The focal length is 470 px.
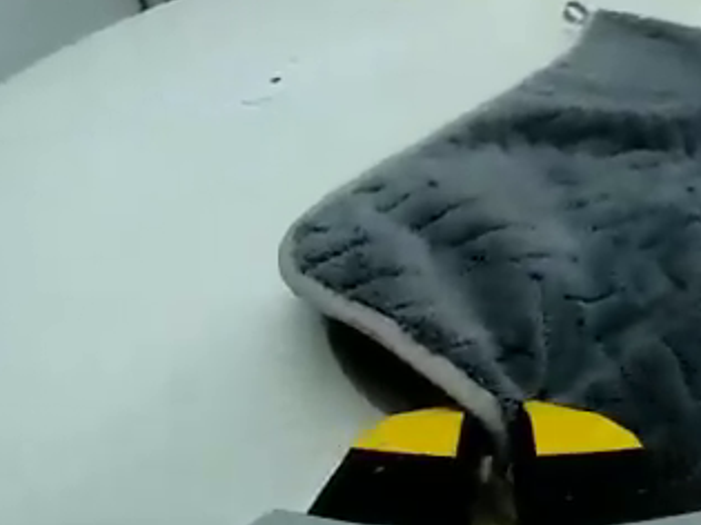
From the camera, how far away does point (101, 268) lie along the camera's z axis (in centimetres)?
21.7

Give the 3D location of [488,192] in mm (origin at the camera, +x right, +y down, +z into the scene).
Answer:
(50, -25, 164)

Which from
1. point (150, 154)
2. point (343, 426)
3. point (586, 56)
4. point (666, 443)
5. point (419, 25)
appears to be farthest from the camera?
point (419, 25)

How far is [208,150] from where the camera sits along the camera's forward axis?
0.277 m

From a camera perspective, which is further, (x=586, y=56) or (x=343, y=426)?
(x=586, y=56)

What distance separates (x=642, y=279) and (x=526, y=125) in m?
0.091

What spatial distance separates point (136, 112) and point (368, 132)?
0.704 feet

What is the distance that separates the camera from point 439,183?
0.555 feet

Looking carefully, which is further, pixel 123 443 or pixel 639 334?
pixel 123 443

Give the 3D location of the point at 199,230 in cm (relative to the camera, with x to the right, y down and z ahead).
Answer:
(-7.5, -1.3, 22.2)

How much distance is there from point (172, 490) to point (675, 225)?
196 millimetres

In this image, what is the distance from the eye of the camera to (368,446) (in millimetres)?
98

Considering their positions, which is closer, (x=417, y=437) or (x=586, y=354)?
(x=417, y=437)

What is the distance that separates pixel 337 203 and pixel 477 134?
0.069m

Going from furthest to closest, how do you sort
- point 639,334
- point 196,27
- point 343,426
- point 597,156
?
1. point 196,27
2. point 597,156
3. point 343,426
4. point 639,334

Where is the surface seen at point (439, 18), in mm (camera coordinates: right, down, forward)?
(74, -227, 396)

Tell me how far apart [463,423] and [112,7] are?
251.1 cm

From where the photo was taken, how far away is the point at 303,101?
0.996 feet

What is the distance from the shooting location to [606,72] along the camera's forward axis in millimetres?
232

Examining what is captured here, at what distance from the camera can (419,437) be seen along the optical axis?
0.098 meters

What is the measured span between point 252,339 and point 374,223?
0.062 meters

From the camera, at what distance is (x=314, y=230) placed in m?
0.165

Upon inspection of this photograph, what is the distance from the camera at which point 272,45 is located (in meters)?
0.402
